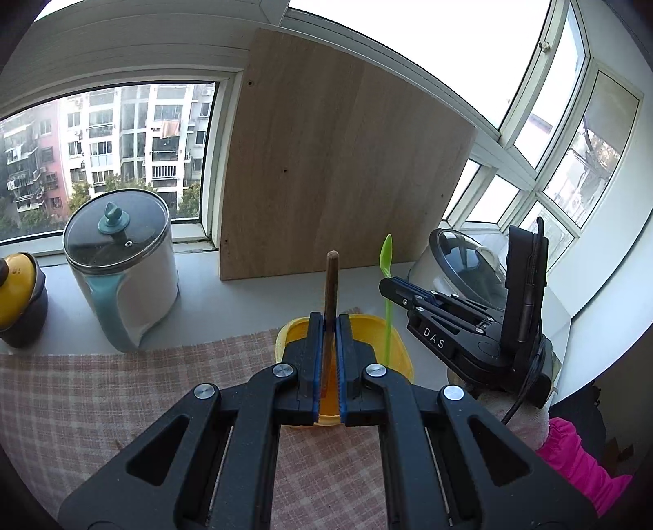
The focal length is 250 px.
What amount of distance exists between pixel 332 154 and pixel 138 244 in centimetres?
31.0

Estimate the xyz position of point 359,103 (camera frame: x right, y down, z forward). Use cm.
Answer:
(5.0, -24.2, 34.0)

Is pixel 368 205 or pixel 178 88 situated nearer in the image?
pixel 178 88

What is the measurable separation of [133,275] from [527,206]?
1.80 m

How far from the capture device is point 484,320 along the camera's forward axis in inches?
6.84

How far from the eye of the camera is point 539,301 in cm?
10.8

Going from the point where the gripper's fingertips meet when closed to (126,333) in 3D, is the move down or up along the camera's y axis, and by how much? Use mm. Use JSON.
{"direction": "down", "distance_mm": 54}

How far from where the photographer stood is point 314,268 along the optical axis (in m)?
0.52

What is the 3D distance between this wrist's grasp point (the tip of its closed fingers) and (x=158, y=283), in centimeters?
26.8

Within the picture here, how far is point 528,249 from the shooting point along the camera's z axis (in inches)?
4.46

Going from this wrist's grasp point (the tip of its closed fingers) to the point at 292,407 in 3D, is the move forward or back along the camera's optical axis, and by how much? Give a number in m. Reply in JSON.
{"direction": "back", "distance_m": 0.064}

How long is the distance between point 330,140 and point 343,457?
0.47 meters

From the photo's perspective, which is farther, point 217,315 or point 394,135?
point 394,135

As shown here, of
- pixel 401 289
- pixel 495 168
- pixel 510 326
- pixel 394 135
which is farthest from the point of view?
pixel 495 168

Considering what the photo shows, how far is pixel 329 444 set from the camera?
0.28m

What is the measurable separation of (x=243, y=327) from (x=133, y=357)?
188mm

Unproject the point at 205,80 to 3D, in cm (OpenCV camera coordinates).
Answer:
(-18.6, -27.0, 27.8)

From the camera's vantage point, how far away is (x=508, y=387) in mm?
114

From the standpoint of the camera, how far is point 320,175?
39.2 centimetres

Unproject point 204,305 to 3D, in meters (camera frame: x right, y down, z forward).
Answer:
(-0.203, 0.080, 0.375)

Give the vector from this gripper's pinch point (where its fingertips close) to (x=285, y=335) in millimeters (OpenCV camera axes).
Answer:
(-42, 43, 109)

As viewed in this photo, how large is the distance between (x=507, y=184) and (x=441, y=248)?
99.5 cm

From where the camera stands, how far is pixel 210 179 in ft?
1.28

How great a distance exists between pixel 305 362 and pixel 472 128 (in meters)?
0.65

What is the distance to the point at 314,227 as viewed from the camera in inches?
17.80

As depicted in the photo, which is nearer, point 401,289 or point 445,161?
point 401,289

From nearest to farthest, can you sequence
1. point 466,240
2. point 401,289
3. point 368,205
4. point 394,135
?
point 401,289 < point 394,135 < point 368,205 < point 466,240
